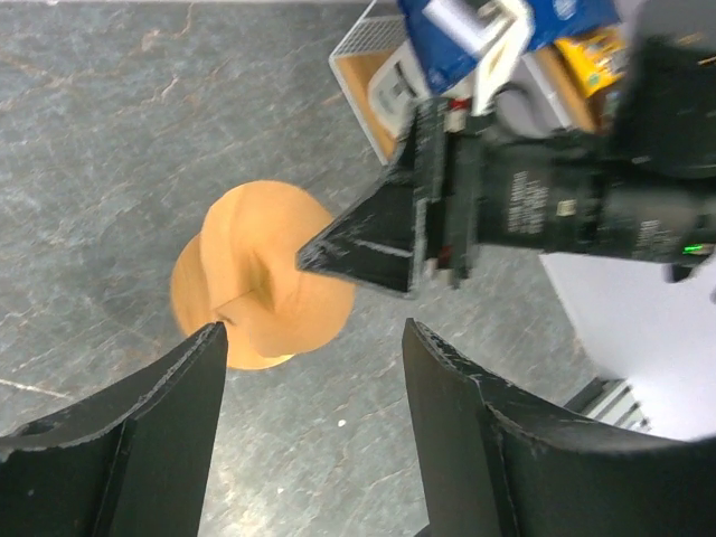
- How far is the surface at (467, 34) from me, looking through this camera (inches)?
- 9.5 in
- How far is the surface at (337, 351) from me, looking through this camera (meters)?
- 0.564 m
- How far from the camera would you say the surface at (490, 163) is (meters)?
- 0.241 m
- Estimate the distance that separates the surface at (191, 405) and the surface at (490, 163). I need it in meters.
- 0.189 m
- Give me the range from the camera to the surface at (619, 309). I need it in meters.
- 0.806 m
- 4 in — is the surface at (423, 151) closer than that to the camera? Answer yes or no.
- No
